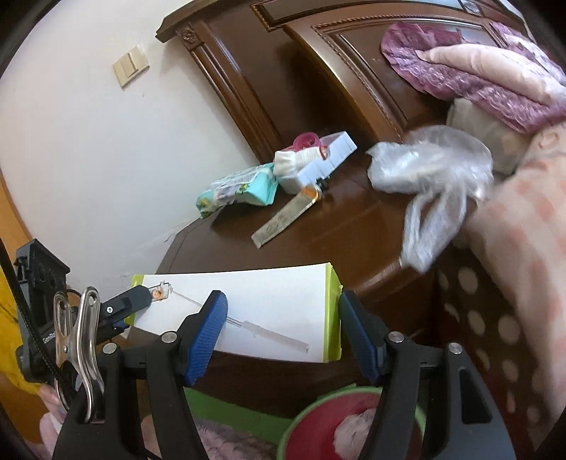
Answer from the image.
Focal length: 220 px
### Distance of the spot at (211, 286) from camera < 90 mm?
no

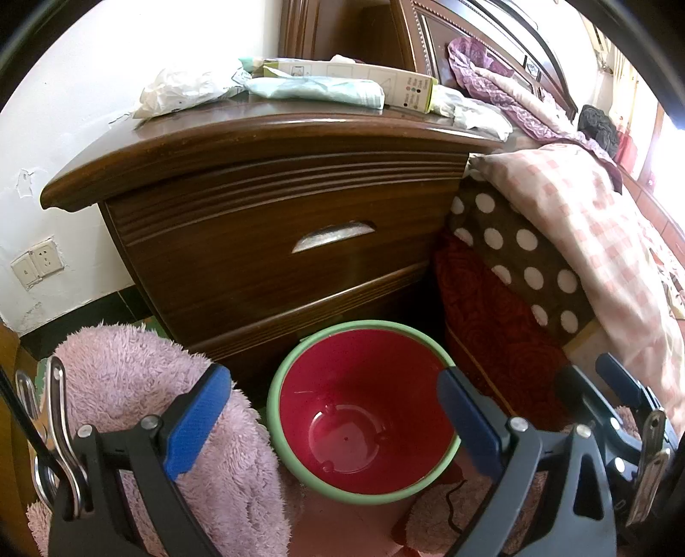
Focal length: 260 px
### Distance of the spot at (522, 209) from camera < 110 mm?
no

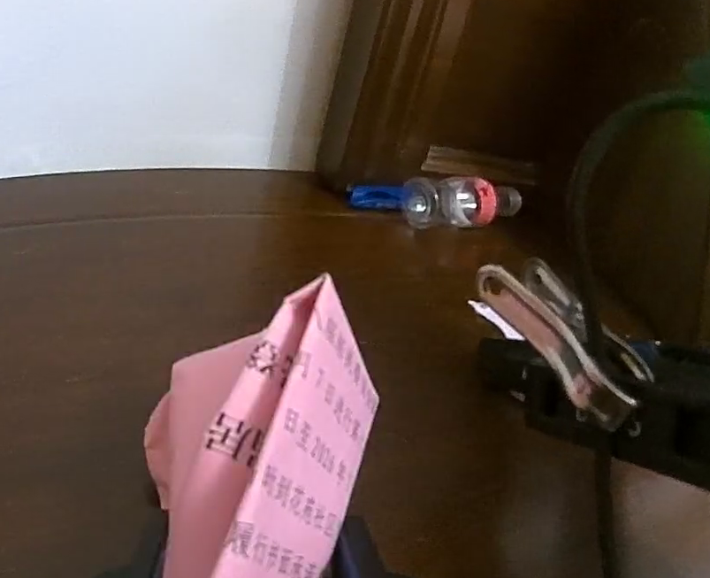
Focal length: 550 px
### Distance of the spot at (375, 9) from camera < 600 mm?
yes

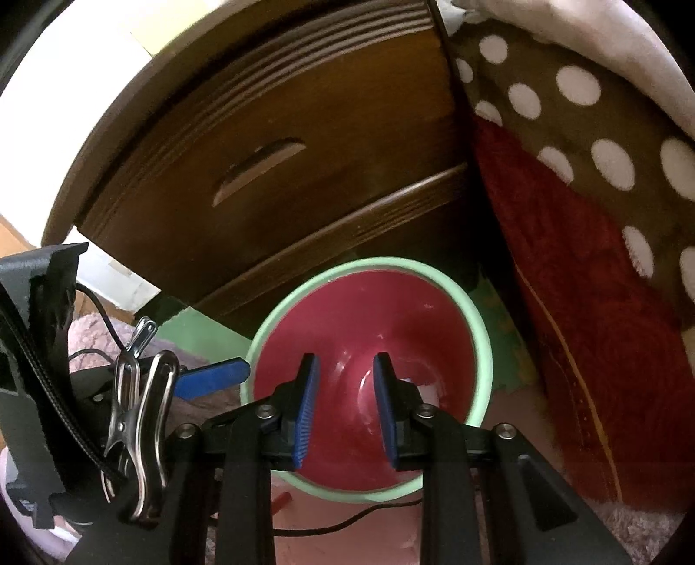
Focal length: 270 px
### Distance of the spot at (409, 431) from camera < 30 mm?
no

